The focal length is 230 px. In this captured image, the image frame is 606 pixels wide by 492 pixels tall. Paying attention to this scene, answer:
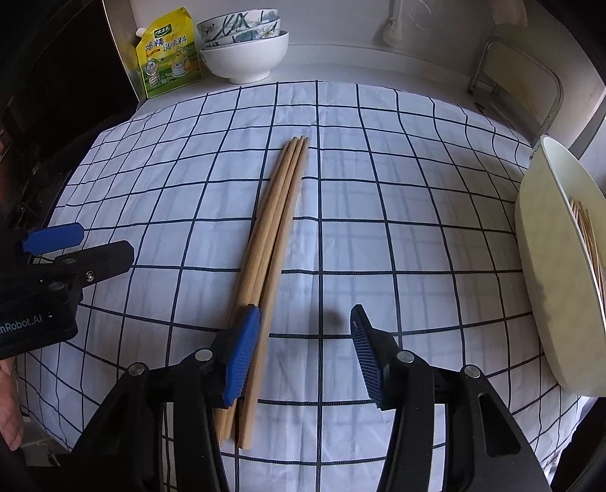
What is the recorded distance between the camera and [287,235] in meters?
0.151

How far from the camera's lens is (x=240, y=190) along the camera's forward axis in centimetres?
17.3

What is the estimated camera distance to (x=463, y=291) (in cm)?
13.4

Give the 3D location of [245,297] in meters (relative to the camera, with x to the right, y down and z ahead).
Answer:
(-0.033, 0.022, 0.126)

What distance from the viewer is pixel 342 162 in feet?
0.604

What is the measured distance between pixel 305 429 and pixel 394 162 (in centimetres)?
21.6

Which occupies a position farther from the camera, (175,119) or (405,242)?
(175,119)

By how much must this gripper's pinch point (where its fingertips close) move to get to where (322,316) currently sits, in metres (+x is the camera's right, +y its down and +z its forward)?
(0.010, -0.002, 0.002)

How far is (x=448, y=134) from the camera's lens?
209mm

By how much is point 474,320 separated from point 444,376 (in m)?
0.088

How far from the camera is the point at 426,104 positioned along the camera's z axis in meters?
0.205

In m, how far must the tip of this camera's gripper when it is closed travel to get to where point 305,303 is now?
0.011

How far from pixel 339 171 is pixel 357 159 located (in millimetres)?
24

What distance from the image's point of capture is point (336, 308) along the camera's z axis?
13.3 cm

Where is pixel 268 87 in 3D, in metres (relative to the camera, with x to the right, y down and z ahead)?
(-0.043, -0.206, 0.223)

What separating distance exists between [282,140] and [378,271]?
14.9 cm

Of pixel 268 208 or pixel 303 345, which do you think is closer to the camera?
pixel 303 345

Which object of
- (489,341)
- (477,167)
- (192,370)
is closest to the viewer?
(192,370)

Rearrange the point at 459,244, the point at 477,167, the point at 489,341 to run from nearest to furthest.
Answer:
the point at 489,341
the point at 459,244
the point at 477,167

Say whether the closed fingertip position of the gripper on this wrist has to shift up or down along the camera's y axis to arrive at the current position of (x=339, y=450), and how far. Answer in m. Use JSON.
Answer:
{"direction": "down", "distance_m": 0.072}

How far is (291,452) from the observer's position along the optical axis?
0.315ft

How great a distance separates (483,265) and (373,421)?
0.138 metres

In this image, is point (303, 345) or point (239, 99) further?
point (239, 99)

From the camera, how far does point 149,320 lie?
128 millimetres

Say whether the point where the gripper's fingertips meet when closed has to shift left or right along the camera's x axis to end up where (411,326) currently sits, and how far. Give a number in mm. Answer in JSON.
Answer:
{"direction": "right", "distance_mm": 64}

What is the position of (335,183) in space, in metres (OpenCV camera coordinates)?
(0.025, -0.058, 0.174)

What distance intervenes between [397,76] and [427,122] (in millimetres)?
191
